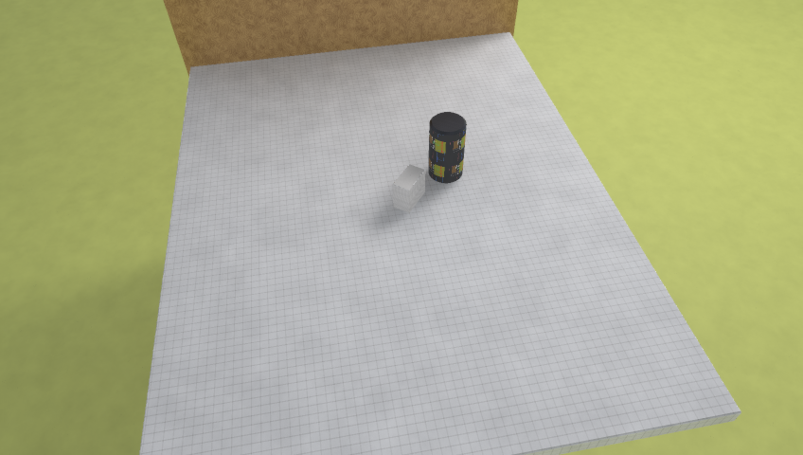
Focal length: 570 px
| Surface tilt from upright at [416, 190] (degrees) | 1 |
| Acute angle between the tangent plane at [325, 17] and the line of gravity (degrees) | 0 |
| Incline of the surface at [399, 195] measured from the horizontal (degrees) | 90 |
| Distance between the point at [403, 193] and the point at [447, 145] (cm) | 11.6 |
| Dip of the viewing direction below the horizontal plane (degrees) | 48 |
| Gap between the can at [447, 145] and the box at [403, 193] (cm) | 3.4 |
